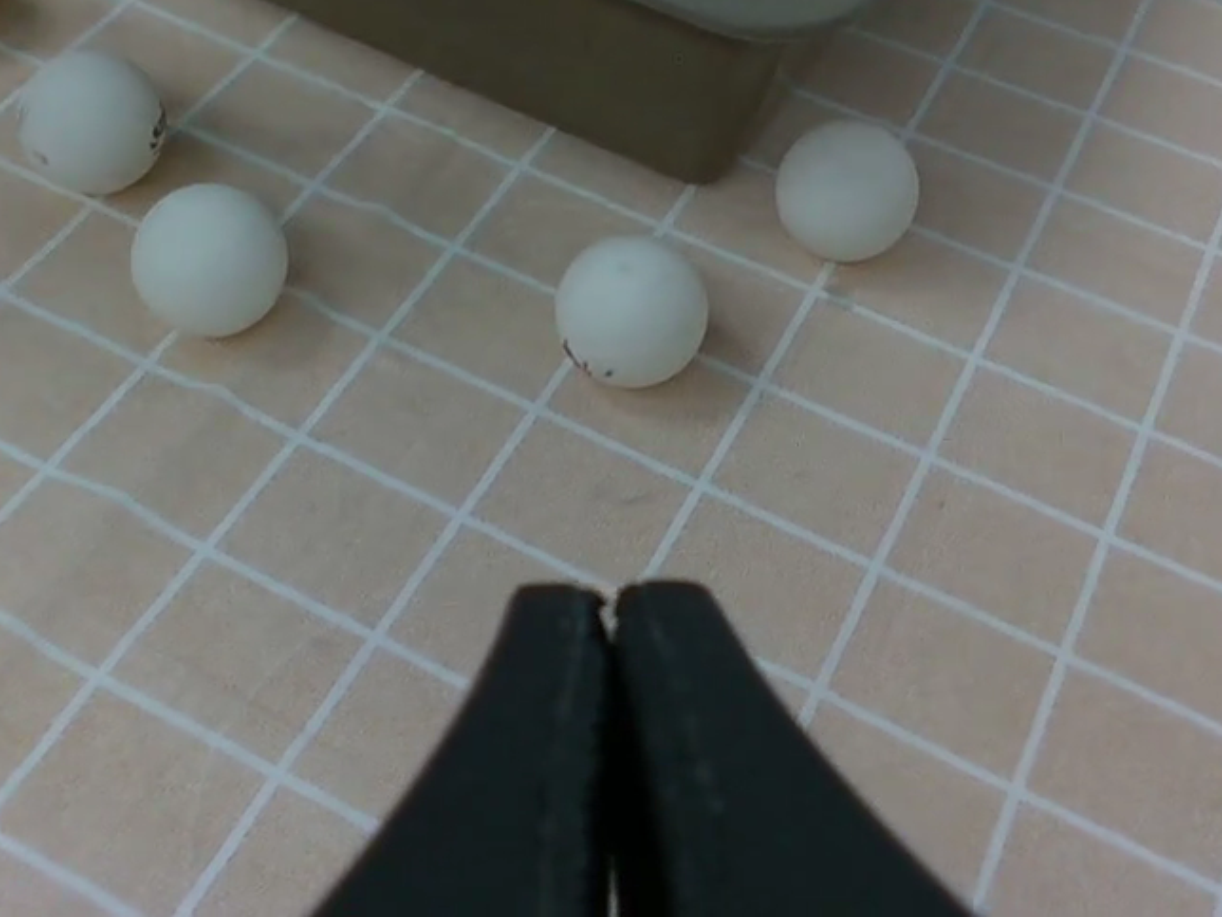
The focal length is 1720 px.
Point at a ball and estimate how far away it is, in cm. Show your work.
Pixel: (632, 312)
Edge pixels: (555, 313), (706, 313)
Size in the image = 706 − 555 = 151 px
Actual size ≈ 3.9 cm
Distance = focal length × actual size ÷ size in the image = 1720 × 3.9 ÷ 151 = 44.4 cm
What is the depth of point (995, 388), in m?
0.467
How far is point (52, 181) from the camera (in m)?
0.489
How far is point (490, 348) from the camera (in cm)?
46.3
